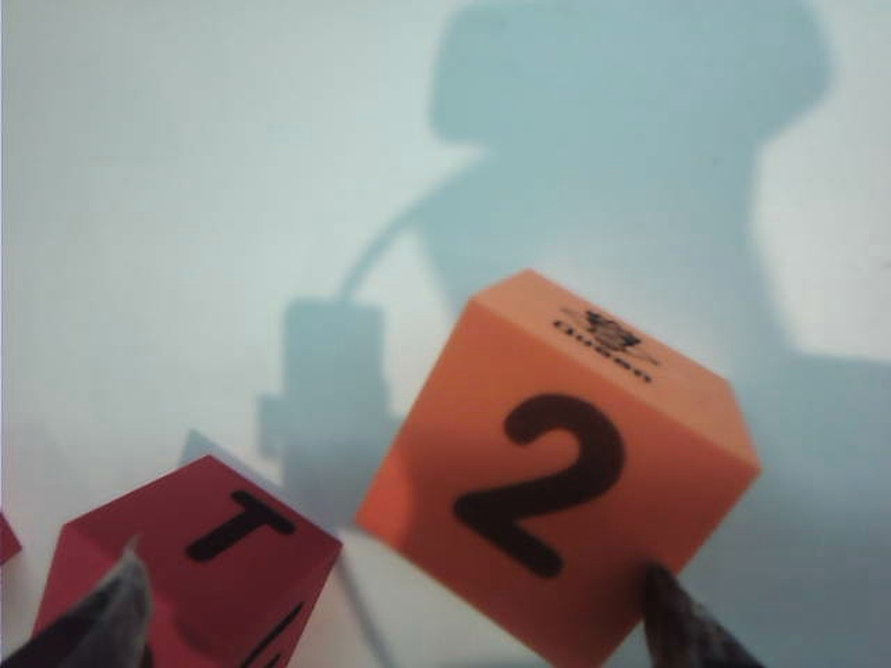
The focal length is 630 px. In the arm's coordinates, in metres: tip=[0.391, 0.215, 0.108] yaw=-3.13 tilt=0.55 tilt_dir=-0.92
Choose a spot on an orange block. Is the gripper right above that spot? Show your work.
Orange block: at (557, 472)
Where the gripper would land: (448, 522)
Gap right in the picture ≈ 0.019 m
Gap up in the picture ≈ 0.013 m
Picture right, in the arm's axes = (cos(yaw), sin(yaw)) = (cos(-3.13), sin(-3.13)) = (-1.000, -0.012)
Picture up, in the arm's axes = (-sin(yaw), cos(yaw)) = (0.012, -1.000)
Move = gap right × picture right + gap up × picture up = 0.019 × (-1.000, -0.012) + 0.013 × (0.012, -1.000) = (-0.019, -0.013) m
New position = tip + move = (0.391, 0.215) + (-0.019, -0.013) = (0.372, 0.202) m
Length of the move = √((-0.019)² + (-0.013)²) = 0.023 m
Lined up (within 0.02 m)? 0.023 ≥ 0.02, so no
